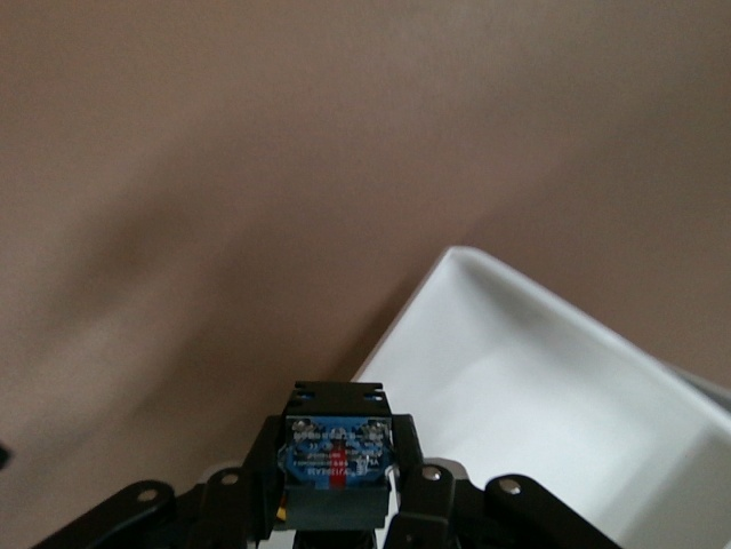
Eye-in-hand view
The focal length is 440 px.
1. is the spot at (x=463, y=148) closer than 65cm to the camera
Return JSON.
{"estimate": true}
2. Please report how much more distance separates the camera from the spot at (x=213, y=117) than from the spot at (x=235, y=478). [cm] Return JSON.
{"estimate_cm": 15.9}
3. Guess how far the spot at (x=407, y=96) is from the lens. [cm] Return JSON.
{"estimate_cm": 28.0}
